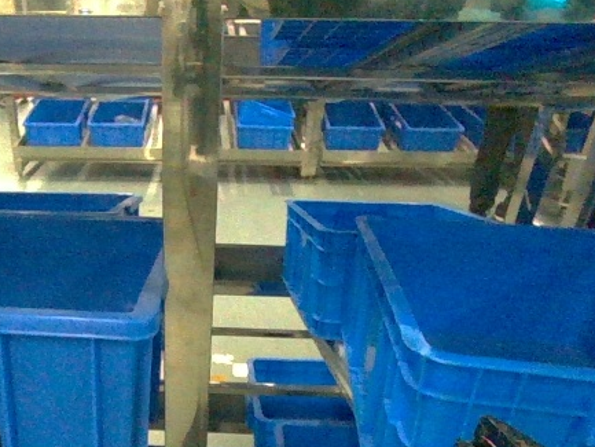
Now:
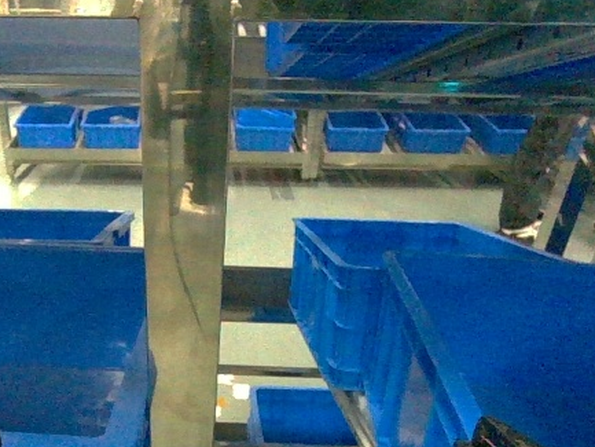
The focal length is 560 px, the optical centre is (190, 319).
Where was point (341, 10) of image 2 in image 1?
[293, 11]
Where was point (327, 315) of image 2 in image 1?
[312, 277]
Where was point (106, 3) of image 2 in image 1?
[140, 7]
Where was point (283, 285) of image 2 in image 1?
[278, 261]
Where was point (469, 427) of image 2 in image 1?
[399, 317]
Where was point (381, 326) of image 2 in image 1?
[354, 277]
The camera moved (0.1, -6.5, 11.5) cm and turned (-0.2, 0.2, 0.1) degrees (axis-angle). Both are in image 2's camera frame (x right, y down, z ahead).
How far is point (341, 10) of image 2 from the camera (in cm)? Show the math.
Match in image 1: (293, 11)
Lens distortion: small
Without the rotation = (293, 11) rotated by (0.2, -0.2, -0.1) degrees = (291, 8)
Parallax in x = 291 - 341 = -50 px
Pixels from centre = 291 - 190 = 101 px
Depth = (focal length * move right - pixels from centre * move ahead) / parallax = (560 * 0.1 - 101 * 11.5) / (-50) = (56 - 1161.5) / (-50) = -1105.5 / (-50) = 22.1 cm
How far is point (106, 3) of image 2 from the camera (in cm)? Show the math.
Match in image 1: (140, 7)
Lens distortion: small
Without the rotation = (140, 7) rotated by (0.2, -0.2, -0.1) degrees = (137, 4)
Parallax in x = 137 - 106 = 31 px
Pixels from centre = 137 - 190 = -53 px
Depth = (focal length * move right - pixels from centre * move ahead) / parallax = (560 * 0.1 - (-53) * 11.5) / 31 = (56 - (-609.5)) / 31 = 665.5 / 31 = 21.5 cm
